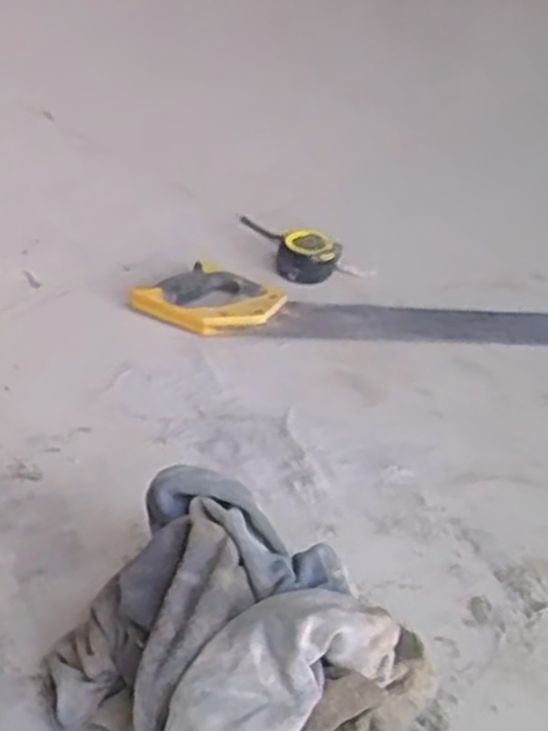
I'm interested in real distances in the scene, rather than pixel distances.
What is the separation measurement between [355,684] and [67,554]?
280mm

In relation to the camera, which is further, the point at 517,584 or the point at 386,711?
the point at 517,584

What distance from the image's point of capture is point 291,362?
3.009 ft

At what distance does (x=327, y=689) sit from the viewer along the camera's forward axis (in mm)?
515

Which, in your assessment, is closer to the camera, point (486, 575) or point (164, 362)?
point (486, 575)

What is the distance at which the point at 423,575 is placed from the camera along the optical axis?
0.702 m

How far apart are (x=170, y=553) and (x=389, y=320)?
0.510m

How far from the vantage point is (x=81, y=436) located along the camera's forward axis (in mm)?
798

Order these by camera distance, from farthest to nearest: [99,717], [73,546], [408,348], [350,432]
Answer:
1. [408,348]
2. [350,432]
3. [73,546]
4. [99,717]

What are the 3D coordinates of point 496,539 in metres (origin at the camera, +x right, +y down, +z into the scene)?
(0.187, 0.147, 0.736)

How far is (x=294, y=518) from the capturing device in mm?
744

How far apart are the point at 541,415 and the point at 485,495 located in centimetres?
14.8

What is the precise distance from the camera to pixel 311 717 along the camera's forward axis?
1.671 ft

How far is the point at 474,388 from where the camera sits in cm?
92.2

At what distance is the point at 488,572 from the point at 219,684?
0.299 m

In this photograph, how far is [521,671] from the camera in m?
0.629

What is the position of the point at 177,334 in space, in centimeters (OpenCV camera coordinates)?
(-10.4, -3.2, 94.7)

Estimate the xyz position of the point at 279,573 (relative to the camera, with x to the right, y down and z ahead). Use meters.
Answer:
(0.004, 0.137, 0.564)

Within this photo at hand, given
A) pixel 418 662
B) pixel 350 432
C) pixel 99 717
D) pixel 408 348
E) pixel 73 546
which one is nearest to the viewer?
pixel 99 717

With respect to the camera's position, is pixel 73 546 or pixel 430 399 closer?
pixel 73 546

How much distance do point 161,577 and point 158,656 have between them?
2.19 inches

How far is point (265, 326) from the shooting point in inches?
37.79

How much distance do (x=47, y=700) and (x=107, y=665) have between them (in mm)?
57
